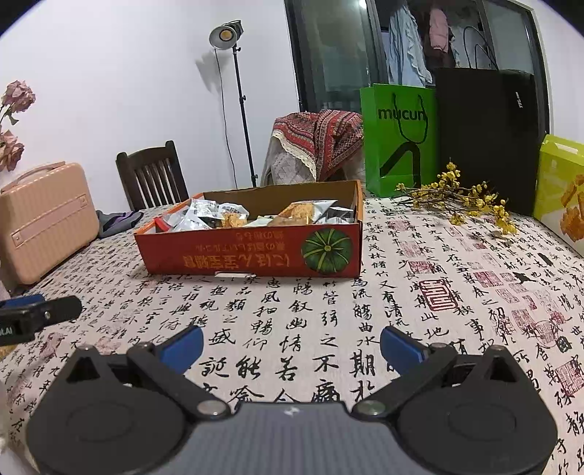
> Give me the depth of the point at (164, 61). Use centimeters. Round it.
About 105 centimeters.
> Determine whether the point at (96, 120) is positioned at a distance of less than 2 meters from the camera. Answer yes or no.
Yes.
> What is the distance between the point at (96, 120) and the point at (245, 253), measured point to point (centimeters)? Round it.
About 95 centimeters.
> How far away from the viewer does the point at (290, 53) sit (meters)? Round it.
About 1.56 meters.
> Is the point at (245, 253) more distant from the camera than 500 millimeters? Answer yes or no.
No.
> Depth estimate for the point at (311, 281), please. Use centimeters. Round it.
About 33 centimeters.
